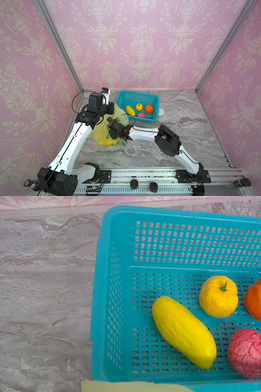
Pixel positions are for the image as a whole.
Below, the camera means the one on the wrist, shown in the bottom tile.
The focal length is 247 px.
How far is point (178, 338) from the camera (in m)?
0.36
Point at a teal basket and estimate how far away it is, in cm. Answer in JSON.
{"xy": [199, 215], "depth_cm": 39.8}
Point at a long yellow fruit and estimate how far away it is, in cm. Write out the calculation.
Pixel: (183, 332)
Opposite edges: (153, 304), (215, 359)
Size in pixels = √((215 - 153)² + (359 - 304)²) = 83 px
Actual size ≈ 12.1 cm
Distance = focal length × actual size / size in pixels = 247 × 12.1 / 83 = 36.0 cm
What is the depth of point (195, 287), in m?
0.46
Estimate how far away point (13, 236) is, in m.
0.44
